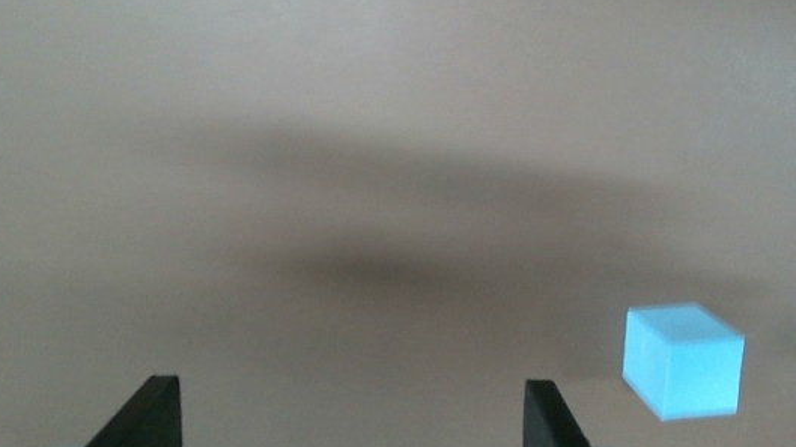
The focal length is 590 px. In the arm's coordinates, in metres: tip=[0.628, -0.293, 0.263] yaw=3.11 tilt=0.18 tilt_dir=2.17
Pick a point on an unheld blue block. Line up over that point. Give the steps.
Unheld blue block: pixel (682, 351)
Where the gripper would land: (338, 170)
Gap right in the picture ≈ 0.226 m
Gap up in the picture ≈ -0.114 m
Picture right, in the arm's axes = (cos(yaw), sin(yaw)) = (cos(3.11), sin(3.11)) = (-1.000, 0.032)
Picture up, in the arm's axes = (-sin(yaw), cos(yaw)) = (-0.032, -1.000)
Move = gap right × picture right + gap up × picture up = 0.226 × (-1.000, 0.032) + (-0.114) × (-0.032, -1.000) = (-0.222, 0.121) m
Target = tip + move = (0.628, -0.293) + (-0.222, 0.121) = (0.406, -0.172) m
Distance to move = √((-0.222)² + 0.121²) = 0.253 m
Lined up already (within 0.02 m)? 0.253 ≥ 0.02, so no
